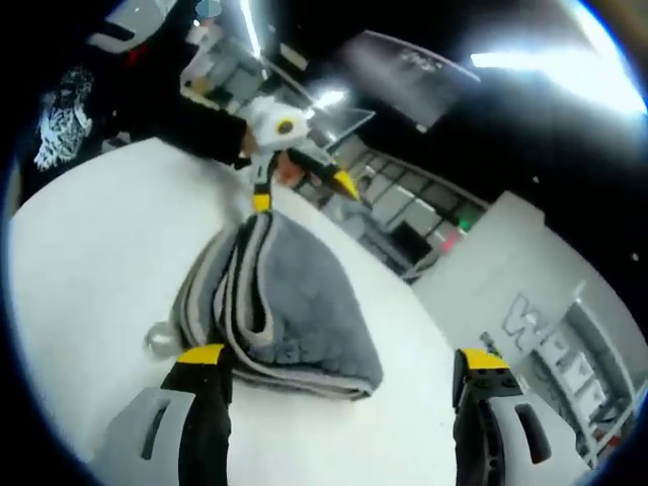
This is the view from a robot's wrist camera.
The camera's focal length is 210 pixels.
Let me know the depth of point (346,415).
172 mm
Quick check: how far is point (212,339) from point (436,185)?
4792 mm
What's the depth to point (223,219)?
267 mm
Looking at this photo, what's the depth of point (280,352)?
121 mm
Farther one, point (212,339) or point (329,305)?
point (329,305)
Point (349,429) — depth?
156 mm
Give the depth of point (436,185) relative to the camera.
4102 mm
